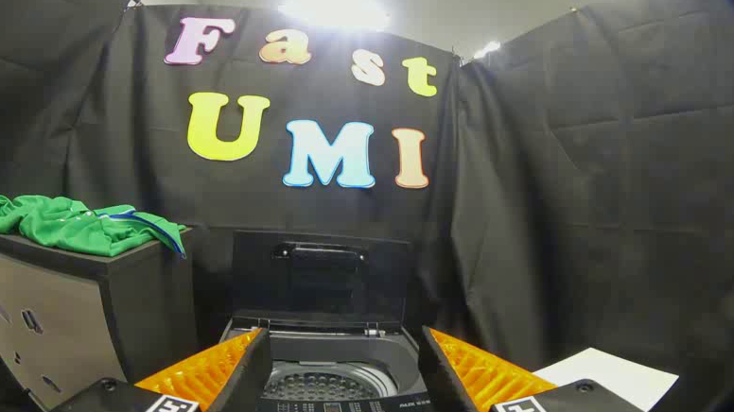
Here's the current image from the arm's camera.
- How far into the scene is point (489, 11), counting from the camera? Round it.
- Roughly 191 cm.
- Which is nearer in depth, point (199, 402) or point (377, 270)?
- Point (199, 402).
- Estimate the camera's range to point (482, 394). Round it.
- It's roughly 8 cm from the lens.
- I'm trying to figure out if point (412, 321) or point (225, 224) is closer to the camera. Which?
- Point (225, 224) is closer.
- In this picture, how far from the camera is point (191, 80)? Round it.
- The camera is 100 cm from point (191, 80).
